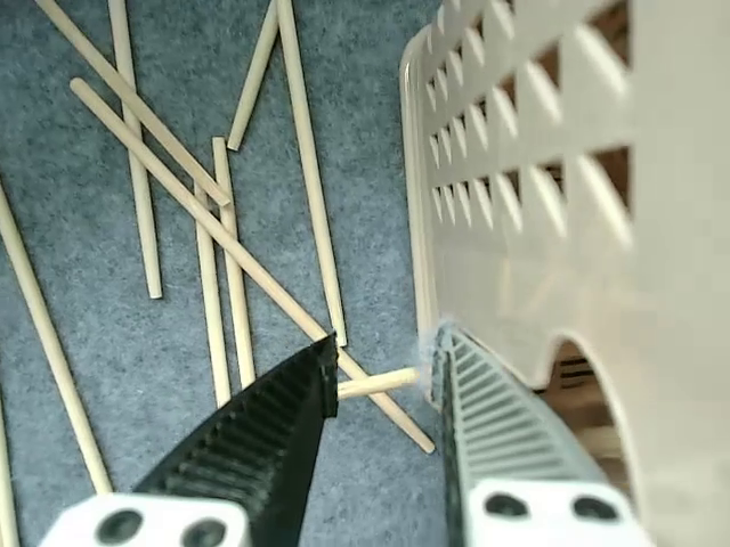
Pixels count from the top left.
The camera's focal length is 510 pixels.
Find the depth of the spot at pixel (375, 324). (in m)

0.195

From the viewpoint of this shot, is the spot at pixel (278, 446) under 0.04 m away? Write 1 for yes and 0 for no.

0

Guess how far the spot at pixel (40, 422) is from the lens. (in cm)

20.8

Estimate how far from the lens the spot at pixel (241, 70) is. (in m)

0.183

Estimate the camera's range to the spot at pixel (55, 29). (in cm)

18.4

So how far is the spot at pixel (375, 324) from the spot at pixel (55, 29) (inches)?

6.2

